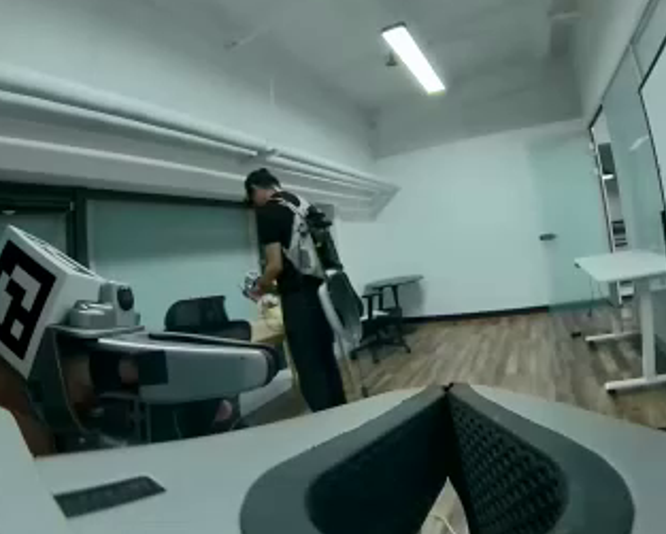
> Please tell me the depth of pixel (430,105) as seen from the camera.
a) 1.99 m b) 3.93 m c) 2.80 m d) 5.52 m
b
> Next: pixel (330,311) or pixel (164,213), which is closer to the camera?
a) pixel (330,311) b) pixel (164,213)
a
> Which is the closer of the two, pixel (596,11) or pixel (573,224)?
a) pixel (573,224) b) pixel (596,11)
b
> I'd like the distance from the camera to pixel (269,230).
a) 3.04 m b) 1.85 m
b
